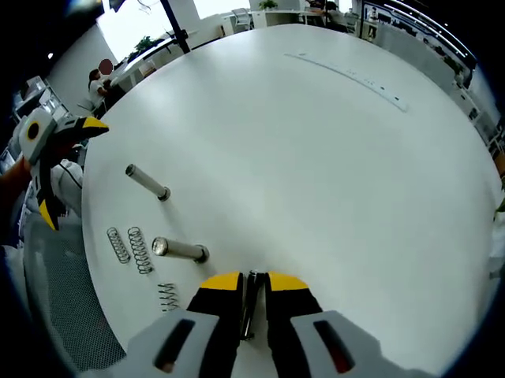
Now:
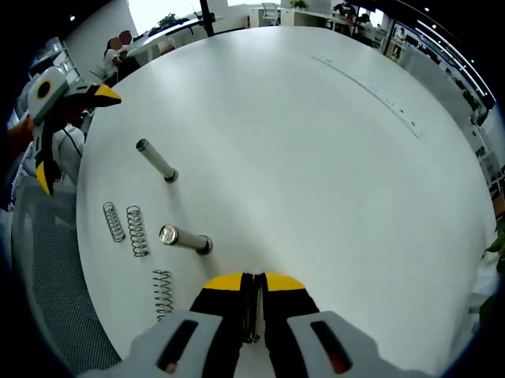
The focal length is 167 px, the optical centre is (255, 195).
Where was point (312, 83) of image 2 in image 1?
[290, 80]
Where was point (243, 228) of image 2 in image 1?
[236, 234]
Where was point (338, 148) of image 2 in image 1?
[322, 139]
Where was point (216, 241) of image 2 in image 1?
[213, 249]
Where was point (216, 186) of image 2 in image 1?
[206, 197]
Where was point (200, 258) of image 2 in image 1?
[198, 267]
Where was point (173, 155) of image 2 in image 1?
[164, 174]
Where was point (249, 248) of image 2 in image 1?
[244, 252]
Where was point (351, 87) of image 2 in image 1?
[330, 77]
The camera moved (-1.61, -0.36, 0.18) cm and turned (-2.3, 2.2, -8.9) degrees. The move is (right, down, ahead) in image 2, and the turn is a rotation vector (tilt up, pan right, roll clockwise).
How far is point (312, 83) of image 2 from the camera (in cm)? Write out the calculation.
Match in image 1: (290, 80)
Lens distortion: too large to triangulate
Estimated depth ≈ 21.8 cm
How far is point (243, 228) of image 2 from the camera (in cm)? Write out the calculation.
Match in image 1: (236, 234)
Lens distortion: small
With the camera's turn undone = (236, 234) rotated by (2.3, -2.2, 8.9) degrees = (224, 223)
Shift in x = 224 − 243 = -19 px
Pixels from centre = 224 − 255 = -31 px
Depth = (focal length × move right − pixels from centre × move ahead) ÷ shift = (167 × (-1.61) − (-31) × 0.18) ÷ (-19) = (-268.87 − (-5.58)) ÷ (-19) = -263.29 ÷ (-19) = 13.9 cm
